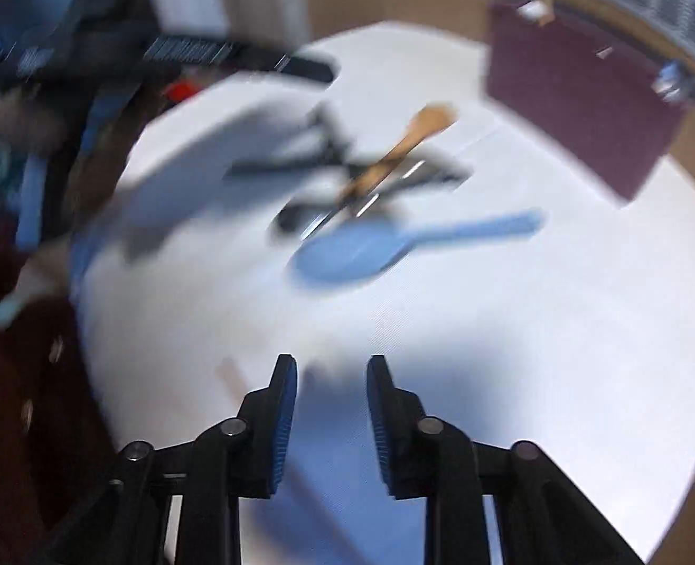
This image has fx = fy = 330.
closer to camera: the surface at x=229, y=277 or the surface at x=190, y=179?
the surface at x=229, y=277
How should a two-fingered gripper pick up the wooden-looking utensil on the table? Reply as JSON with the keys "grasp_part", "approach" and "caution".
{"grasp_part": "a clear part of the handle", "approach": "come down from above with the fingers on either side of the handle", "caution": "lift slowly, as other utensils lie against it and could be dragged along"}
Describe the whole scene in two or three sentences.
A black two-fingered gripper reaches over a white tabletop where several utensils lie together, including a blue spoon and one that looks wooden. A dark purplish panel stands near the top right, and blurry dark equipment is at the left. The picture is somewhat blurred, and shadows fall across the table.
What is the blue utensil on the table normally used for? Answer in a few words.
Stirring or serving food.
